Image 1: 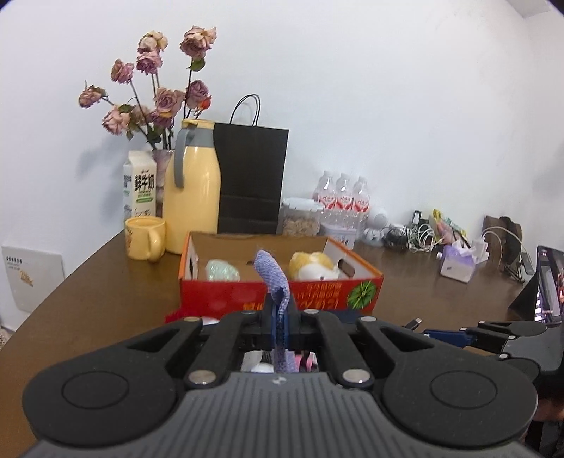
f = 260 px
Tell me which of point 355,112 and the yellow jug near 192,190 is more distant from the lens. Point 355,112.
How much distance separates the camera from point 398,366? 2.4 inches.
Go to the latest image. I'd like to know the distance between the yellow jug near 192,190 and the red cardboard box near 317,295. 13.9 inches.
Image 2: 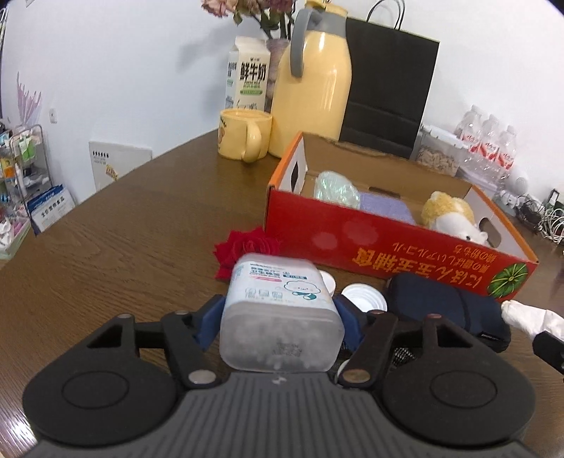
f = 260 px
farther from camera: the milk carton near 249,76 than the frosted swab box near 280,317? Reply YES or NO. YES.
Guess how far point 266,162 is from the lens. 17.8 inches.
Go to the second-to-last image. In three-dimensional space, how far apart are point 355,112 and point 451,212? 24.4 inches.
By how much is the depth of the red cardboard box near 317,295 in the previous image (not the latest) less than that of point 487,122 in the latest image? 3.5 inches.
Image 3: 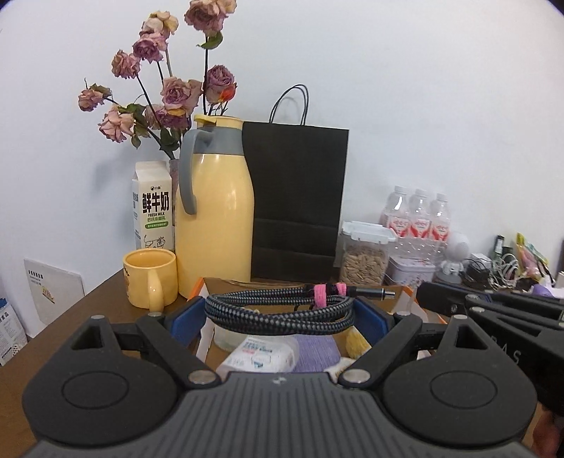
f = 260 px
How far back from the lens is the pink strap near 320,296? 6.0 inches.
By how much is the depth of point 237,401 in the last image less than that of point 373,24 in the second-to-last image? 13.9 inches.
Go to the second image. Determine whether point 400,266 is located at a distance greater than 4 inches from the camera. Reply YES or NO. YES.
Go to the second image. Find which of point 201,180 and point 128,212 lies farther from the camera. Point 201,180.
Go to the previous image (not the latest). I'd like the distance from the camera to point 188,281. 8.5 inches.
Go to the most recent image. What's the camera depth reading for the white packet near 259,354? 10.1 inches.
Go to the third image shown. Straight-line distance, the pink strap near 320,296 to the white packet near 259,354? 5.7 inches.
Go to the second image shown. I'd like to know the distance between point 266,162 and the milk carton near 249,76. 8.3 inches.
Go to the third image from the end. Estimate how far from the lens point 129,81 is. 20.4 inches.
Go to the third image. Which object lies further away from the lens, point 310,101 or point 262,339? Point 310,101.
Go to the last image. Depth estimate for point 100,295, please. 15.5 inches.
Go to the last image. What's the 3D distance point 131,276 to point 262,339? 9.4 inches.
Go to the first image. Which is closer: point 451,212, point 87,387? Point 87,387.
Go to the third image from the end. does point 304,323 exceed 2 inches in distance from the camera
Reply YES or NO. YES.
